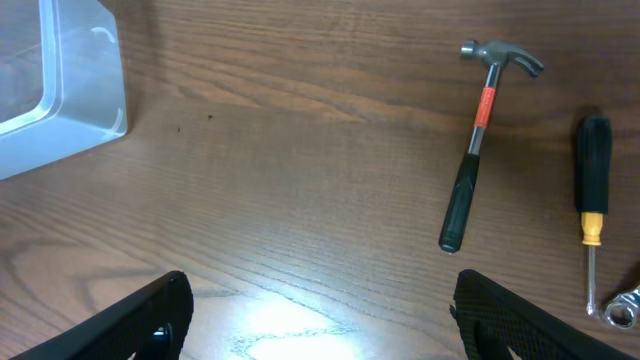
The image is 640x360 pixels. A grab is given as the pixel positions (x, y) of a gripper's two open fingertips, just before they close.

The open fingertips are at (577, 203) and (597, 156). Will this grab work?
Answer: No

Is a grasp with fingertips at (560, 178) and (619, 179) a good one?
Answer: Yes

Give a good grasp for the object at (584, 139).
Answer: [[558, 175], [618, 183]]

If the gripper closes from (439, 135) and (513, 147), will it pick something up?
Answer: Yes

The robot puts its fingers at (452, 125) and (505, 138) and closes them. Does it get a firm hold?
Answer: Yes

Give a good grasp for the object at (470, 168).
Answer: [[454, 140], [497, 145]]

